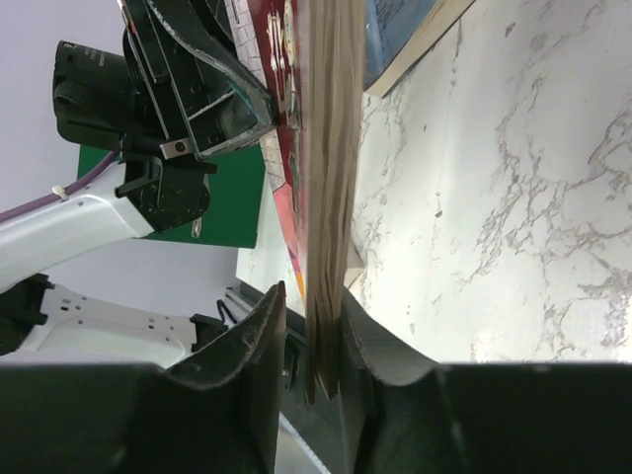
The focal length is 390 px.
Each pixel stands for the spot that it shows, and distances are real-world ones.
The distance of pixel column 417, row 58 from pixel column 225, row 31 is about 23.9 centimetres.
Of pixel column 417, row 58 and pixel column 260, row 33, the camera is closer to pixel column 260, row 33.
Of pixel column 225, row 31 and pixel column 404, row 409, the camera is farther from pixel column 225, row 31.
